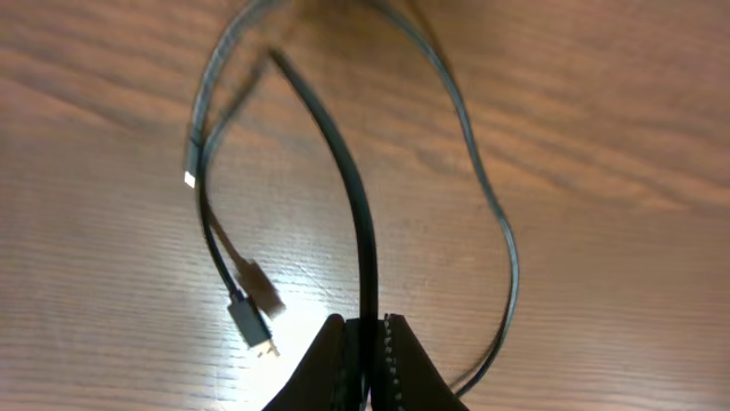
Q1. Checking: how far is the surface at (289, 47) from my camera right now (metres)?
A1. Roughly 0.201 metres from the viewpoint.

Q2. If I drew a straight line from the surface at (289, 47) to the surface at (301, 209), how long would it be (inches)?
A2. Roughly 3.6 inches in a straight line.

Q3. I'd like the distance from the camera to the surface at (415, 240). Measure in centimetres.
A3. That's 23.7 centimetres.

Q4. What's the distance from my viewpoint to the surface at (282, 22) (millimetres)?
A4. Around 197 millimetres.

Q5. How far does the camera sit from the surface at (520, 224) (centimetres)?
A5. The surface at (520, 224) sits about 24.6 centimetres away.

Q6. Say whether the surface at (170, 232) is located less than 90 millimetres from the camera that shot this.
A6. No

